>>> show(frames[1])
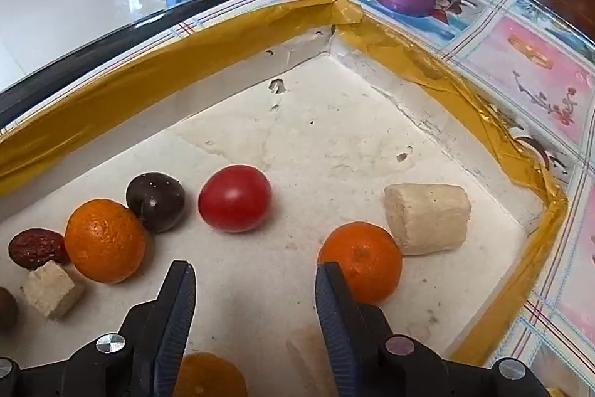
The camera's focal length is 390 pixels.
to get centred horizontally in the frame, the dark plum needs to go right.
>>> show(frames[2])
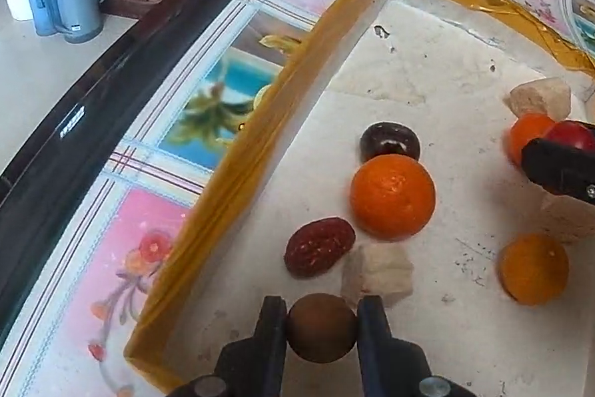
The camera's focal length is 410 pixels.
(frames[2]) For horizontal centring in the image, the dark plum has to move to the left.
